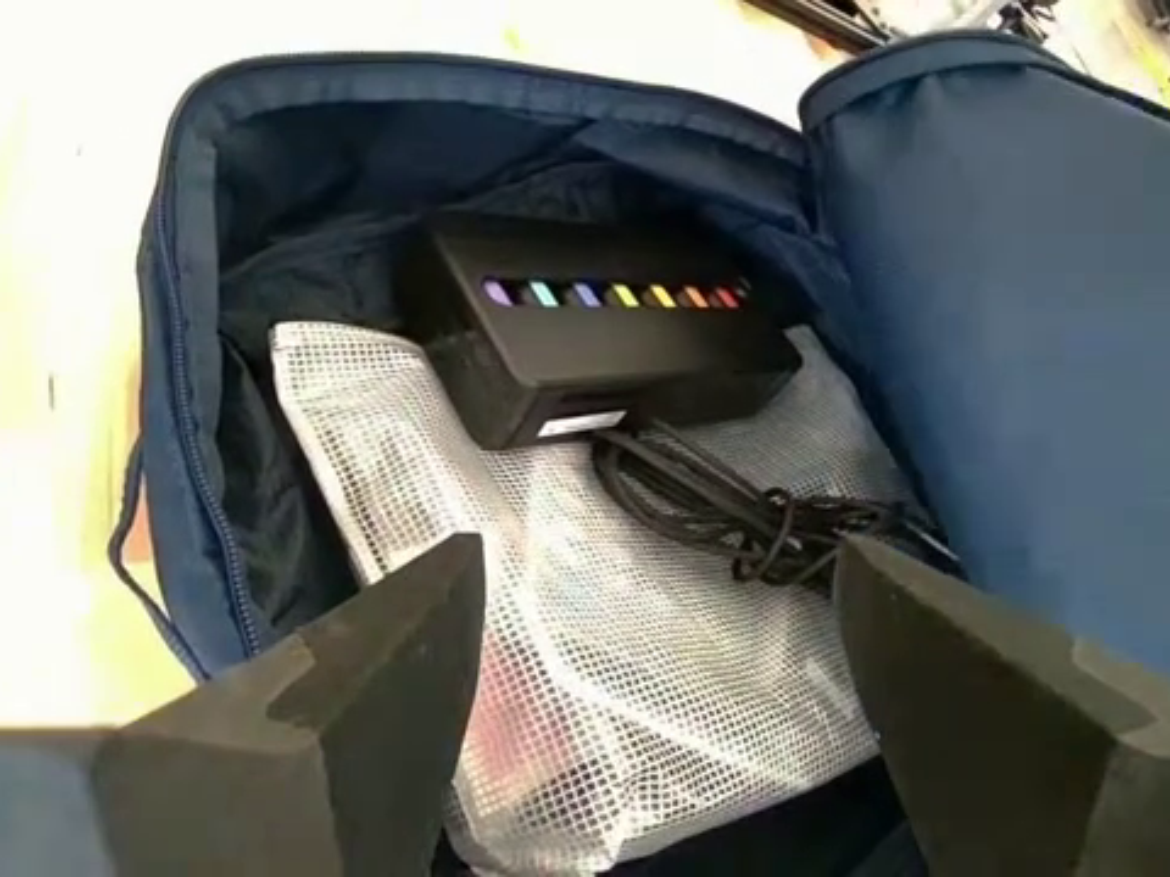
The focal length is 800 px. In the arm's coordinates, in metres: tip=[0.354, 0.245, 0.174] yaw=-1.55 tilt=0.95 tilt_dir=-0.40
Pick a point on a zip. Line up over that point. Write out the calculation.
Zip: pixel (335, 59)
Where the gripper would land: (333, 725)
Offset right in the image ~ -0.051 m
Offset up in the image ~ 0.196 m
Image right, in the arm's axes = (cos(yaw), sin(yaw)) = (cos(-1.55), sin(-1.55)) = (0.021, -1.000)
Image up, in the arm's axes = (-sin(yaw), cos(yaw)) = (1.000, 0.021)
Move = offset right * image right + offset up * image up = -0.051 * (0.021, -1.000) + 0.196 * (1.000, 0.021) = (0.195, 0.055) m
Target = tip + move = (0.354, 0.245) + (0.195, 0.055) = (0.549, 0.300) m
Length of the move = sqrt(0.195**2 + 0.055**2) = 0.203 m
Lined up before the move (within 0.02 m)? 0.203 >= 0.02, so no
